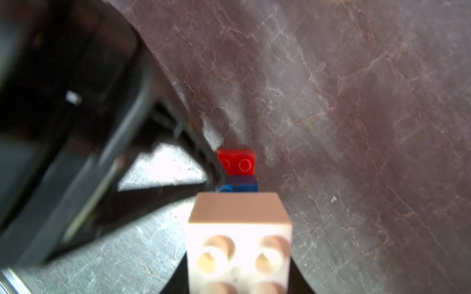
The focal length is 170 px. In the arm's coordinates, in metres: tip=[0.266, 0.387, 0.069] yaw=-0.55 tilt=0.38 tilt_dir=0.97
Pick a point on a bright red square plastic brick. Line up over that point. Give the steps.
Bright red square plastic brick: at (238, 159)
Spot straight below the gripper: (232, 198)
Error right in the picture ≈ 0.004 m
Error up in the picture ≈ 0.038 m
Picture right, in the arm's axes = (cos(yaw), sin(yaw)) = (cos(-0.55), sin(-0.55)) = (0.853, -0.523)
Picture up, in the arm's axes = (-sin(yaw), cos(yaw)) = (0.523, 0.853)
Move = error right × picture right + error up × picture up = 0.004 × (0.853, -0.523) + 0.038 × (0.523, 0.853) = (0.023, 0.030) m
New position = tip + move = (0.266, 0.387) + (0.023, 0.030) = (0.289, 0.417) m
Length of the move = √(0.023² + 0.030²) = 0.038 m
Lined up before the move (within 0.02 m)? 0.038 ≥ 0.02, so no
